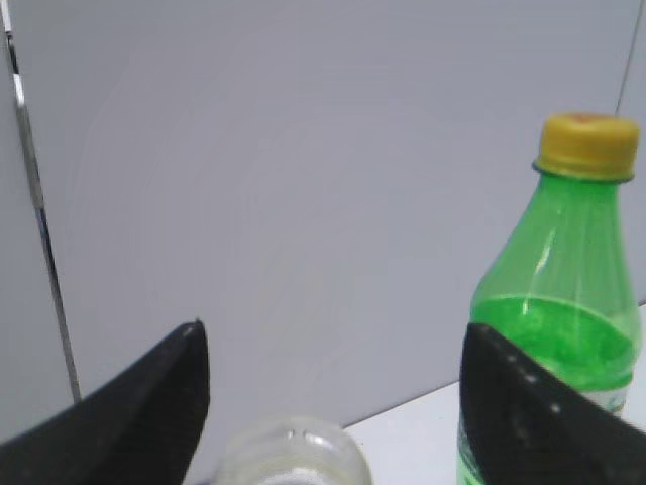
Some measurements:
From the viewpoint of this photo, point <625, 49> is 41 centimeters away.
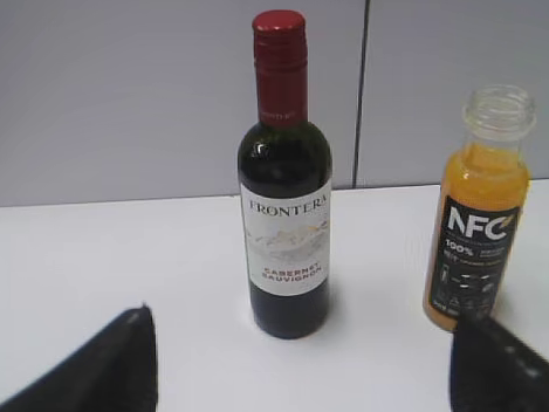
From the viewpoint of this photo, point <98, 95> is 54 centimeters away.
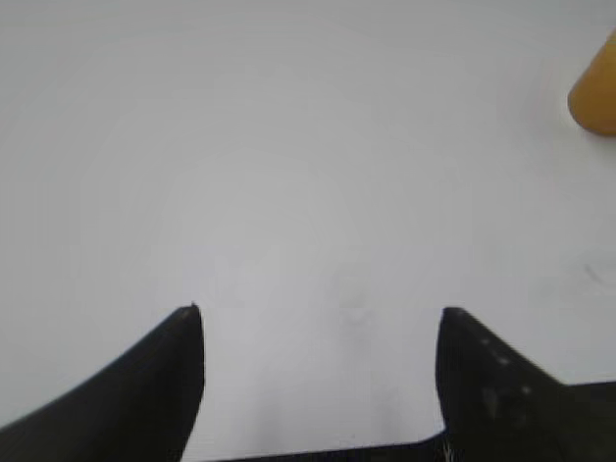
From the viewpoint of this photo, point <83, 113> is 39 centimeters away.
